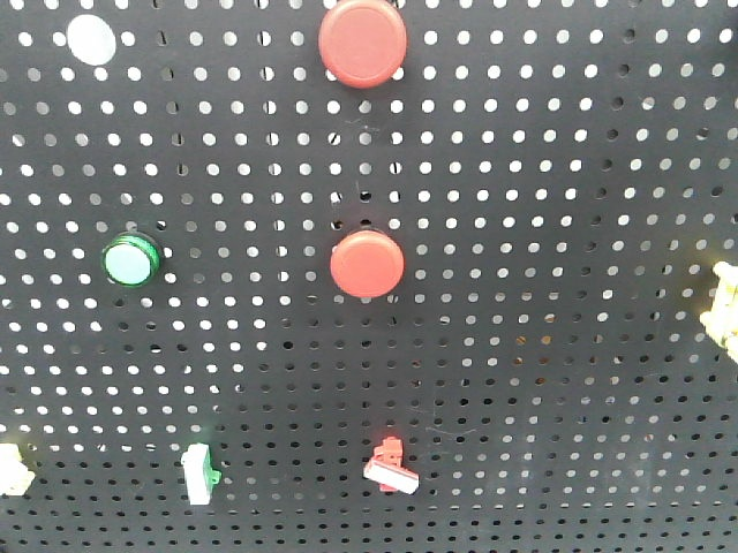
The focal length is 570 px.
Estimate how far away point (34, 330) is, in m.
0.337
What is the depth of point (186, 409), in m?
0.365
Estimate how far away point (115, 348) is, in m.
0.345
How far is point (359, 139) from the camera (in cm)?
29.2
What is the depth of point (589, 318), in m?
0.346
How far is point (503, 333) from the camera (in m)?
0.345
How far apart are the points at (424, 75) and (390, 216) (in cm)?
7.4
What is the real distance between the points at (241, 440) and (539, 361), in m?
0.201
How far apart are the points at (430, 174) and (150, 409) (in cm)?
23.2
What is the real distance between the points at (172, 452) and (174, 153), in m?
0.206
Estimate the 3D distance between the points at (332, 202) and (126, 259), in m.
0.115
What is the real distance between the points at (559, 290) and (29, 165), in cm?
29.8
